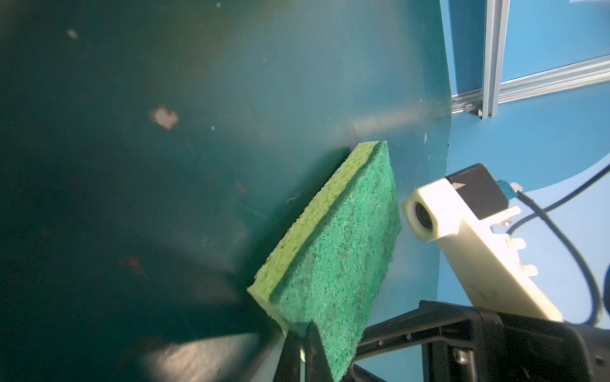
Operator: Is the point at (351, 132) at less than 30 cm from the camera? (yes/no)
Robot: yes
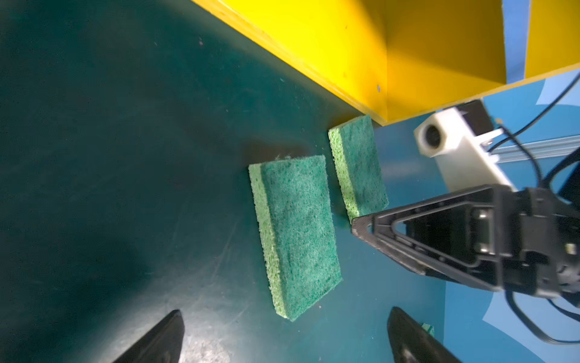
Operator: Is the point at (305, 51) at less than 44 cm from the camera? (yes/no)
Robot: yes
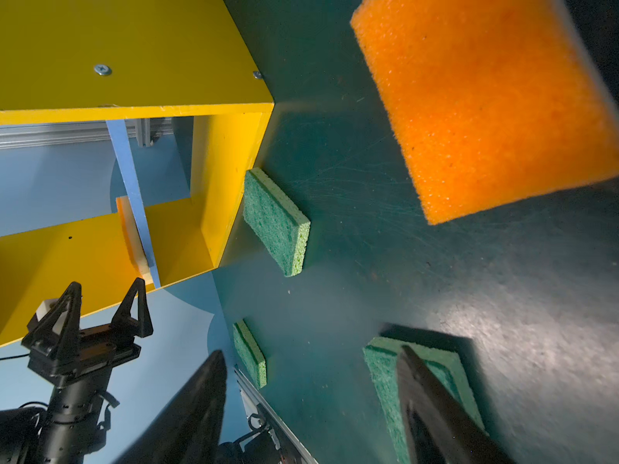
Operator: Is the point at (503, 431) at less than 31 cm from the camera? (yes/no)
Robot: yes
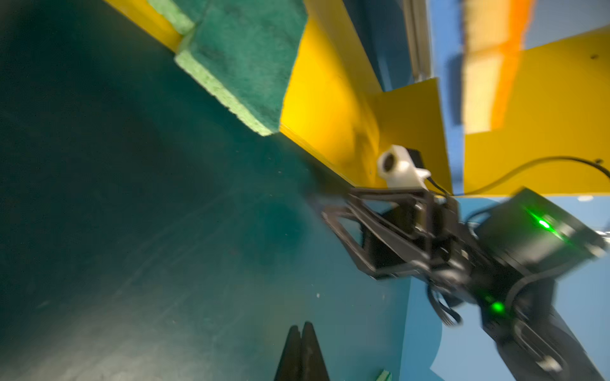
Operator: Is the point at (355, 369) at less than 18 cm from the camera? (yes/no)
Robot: no
